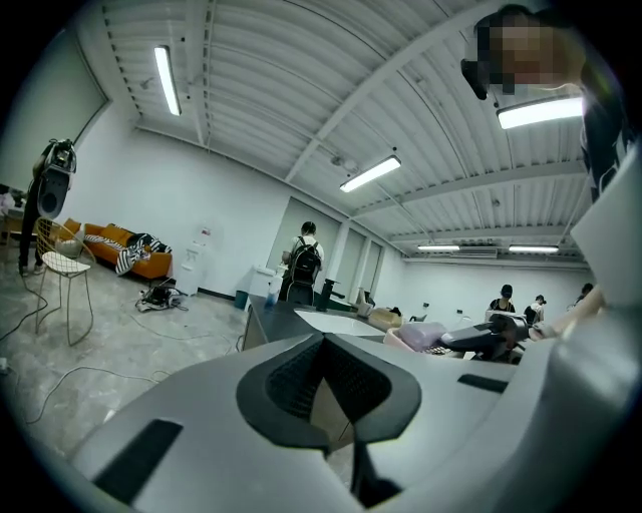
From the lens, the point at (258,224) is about 3028 millimetres away.
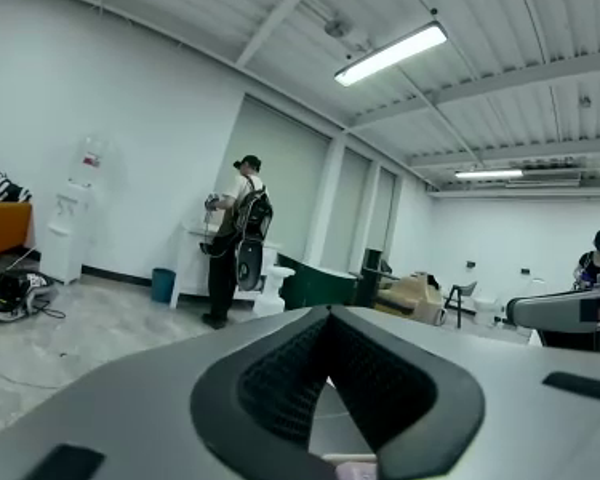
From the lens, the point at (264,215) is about 2097 millimetres away.
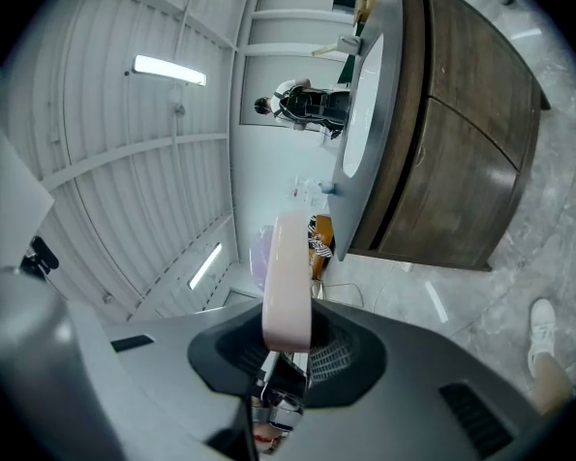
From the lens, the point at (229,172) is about 3201 millimetres away.
